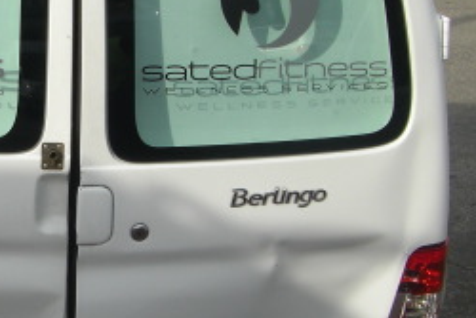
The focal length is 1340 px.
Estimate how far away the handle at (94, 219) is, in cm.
263.5
